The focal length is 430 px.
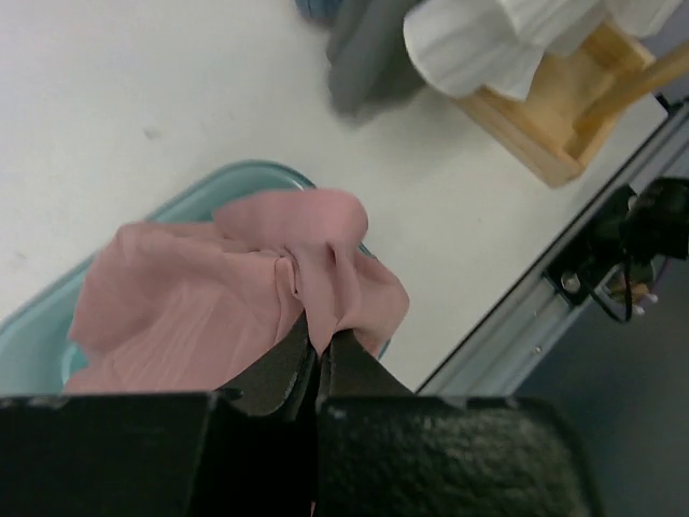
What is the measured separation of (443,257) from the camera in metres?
0.548

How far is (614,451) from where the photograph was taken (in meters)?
0.558

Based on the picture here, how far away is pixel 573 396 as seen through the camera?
55.7 cm

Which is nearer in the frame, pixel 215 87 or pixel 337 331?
pixel 337 331

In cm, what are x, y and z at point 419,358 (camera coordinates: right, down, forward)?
(9.5, 11.7, 52.3)

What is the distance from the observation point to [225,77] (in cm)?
52.1

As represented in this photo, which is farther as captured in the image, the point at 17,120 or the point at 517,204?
the point at 517,204

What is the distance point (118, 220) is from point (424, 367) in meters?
0.398

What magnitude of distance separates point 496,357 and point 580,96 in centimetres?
40.6

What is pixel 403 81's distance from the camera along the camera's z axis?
19.71 inches

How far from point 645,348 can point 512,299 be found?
0.216m

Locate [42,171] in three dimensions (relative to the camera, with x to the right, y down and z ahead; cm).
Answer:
(-33.2, -10.1, 46.3)

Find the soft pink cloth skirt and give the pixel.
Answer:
(205, 312)

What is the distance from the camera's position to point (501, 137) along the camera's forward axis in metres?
0.576

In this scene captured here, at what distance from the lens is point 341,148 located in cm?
53.9

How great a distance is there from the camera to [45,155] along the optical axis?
0.466 m

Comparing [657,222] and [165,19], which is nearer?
[657,222]

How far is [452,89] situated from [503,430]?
395mm
